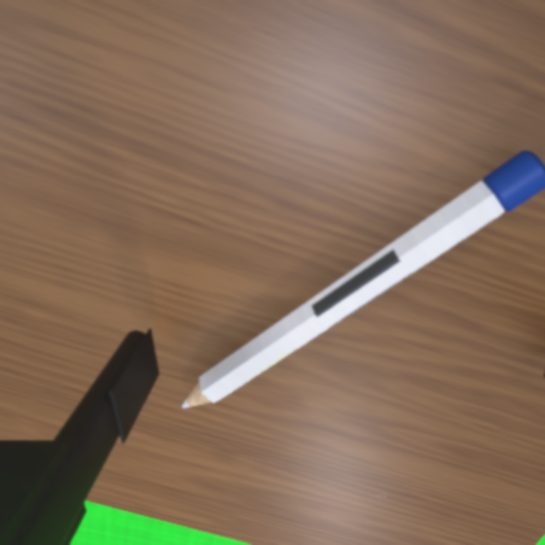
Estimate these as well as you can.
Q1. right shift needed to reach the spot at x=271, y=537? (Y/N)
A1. N

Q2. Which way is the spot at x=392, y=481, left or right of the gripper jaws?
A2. Right, no doubt.

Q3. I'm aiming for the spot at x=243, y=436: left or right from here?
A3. Left for the spot at x=243, y=436.

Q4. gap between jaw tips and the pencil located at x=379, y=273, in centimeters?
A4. About 2.6 centimeters straight-line.

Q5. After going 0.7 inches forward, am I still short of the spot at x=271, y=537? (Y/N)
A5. N

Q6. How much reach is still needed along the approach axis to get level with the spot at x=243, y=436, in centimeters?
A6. Close to 0.7 centimeters.

